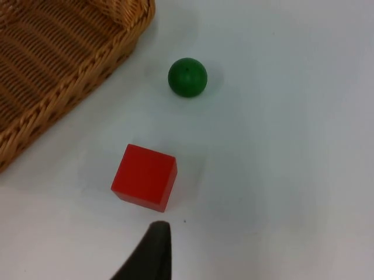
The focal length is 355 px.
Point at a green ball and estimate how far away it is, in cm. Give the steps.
Location: (187, 77)
Edge pixels: (167, 77), (207, 77)
Size in the image = 207 - 167 = 40 px
Actual size ≈ 4.5 cm
Depth = focal length × actual size / size in the image = 355 × 4.5 / 40 = 39.9 cm
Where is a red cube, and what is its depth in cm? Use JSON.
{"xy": [144, 177], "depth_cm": 33.7}
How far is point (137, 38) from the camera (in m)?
0.401
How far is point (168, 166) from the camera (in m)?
0.341
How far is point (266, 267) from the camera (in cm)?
35.4
